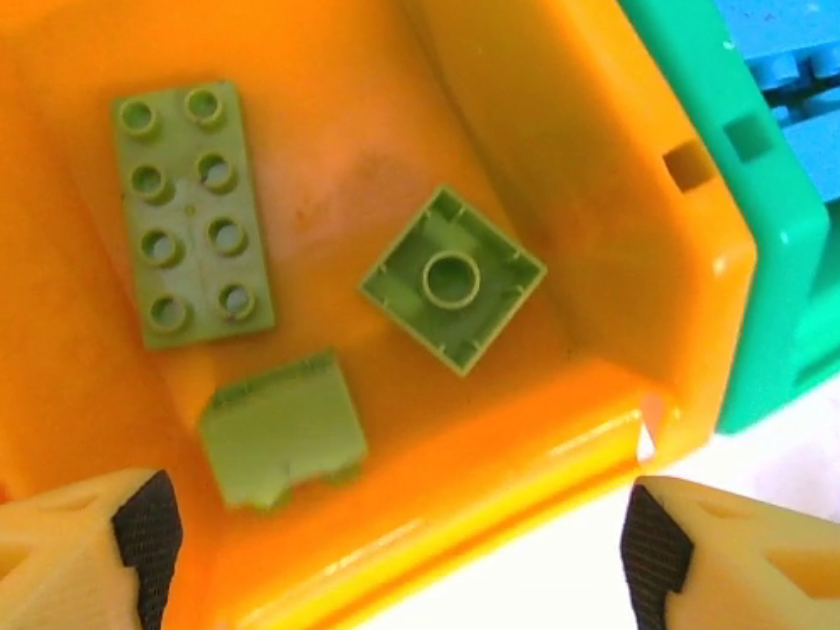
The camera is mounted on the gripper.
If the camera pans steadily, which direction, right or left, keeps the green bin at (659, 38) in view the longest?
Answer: Right.
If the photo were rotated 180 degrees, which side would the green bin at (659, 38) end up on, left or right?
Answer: Left.
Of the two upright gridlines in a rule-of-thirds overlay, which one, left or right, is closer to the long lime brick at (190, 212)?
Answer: Left.
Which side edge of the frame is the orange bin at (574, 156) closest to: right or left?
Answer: Right.
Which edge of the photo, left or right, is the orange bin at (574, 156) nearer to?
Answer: Right.
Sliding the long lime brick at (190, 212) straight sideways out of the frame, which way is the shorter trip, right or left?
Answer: Left.
